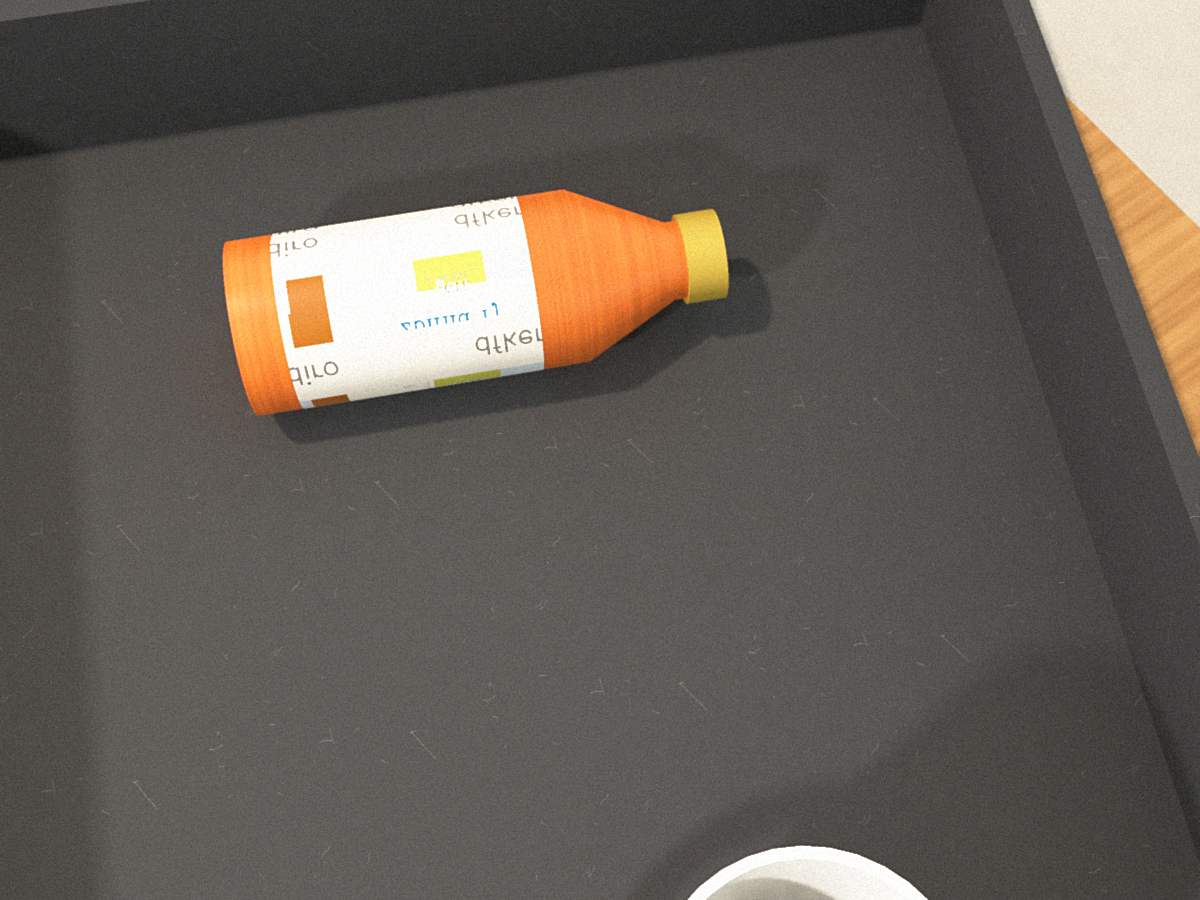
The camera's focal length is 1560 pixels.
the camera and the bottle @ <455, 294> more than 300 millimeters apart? yes
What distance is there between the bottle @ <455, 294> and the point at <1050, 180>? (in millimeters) The distance is about 193 millimeters.
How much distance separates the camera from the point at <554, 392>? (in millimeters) It's roughly 535 millimeters from the lens.
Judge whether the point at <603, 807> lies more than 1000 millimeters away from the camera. no
